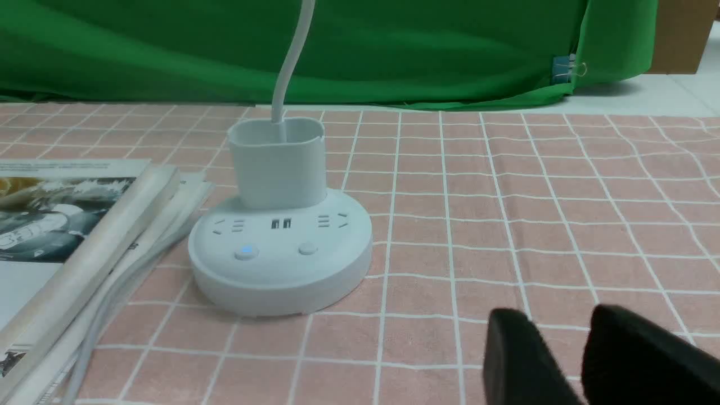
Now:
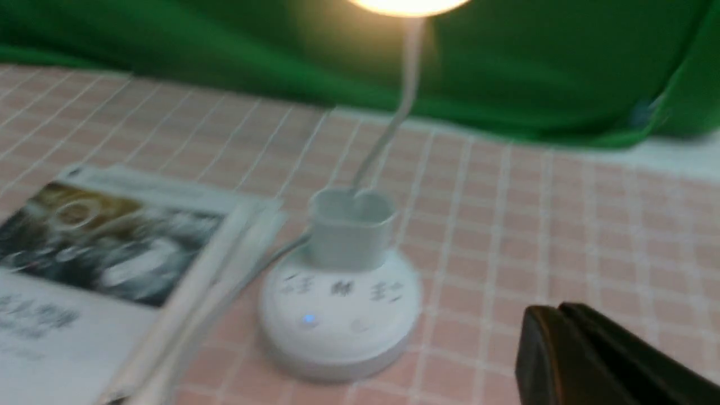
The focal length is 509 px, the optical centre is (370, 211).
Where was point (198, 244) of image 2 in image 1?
[106, 203]
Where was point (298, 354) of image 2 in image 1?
[236, 286]
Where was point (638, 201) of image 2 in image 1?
[578, 136]
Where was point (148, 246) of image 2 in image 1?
[46, 213]
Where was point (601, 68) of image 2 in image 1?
[514, 21]
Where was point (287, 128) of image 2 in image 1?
[210, 122]
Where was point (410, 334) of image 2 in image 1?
[367, 260]
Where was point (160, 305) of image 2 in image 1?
[64, 260]
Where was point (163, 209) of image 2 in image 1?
[64, 181]
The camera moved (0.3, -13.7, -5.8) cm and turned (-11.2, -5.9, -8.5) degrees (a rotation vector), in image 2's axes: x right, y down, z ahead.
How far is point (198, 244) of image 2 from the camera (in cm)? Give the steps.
Match in image 1: (106, 203)
Lens distortion: small
Corrected for the turn = (106, 203) rotated by (11.2, 5.9, 8.5) degrees = (174, 70)
Parallax in y = 70 − 244 = -174 px
Pixels from centre = 70 − 211 = -141 px
Depth = (focal length × move down − pixels from centre × move ahead) / parallax = (509 × (-13.7) − (-141) × (-5.8)) / (-174) = (-6973.3 − 817.8) / (-174) = -7791.1 / (-174) = 44.8 cm
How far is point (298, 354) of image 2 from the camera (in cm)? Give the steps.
Match in image 1: (236, 286)
Lens distortion: small
Corrected for the turn = (236, 286) rotated by (11.2, 5.9, 8.5) degrees = (289, 169)
Parallax in y = 169 − 354 = -185 px
Pixels from centre = 169 − 211 = -42 px
Depth = (focal length × move down − pixels from centre × move ahead) / parallax = (509 × (-13.7) − (-42) × (-5.8)) / (-185) = (-6973.3 − 243.6) / (-185) = -7216.9 / (-185) = 39.0 cm
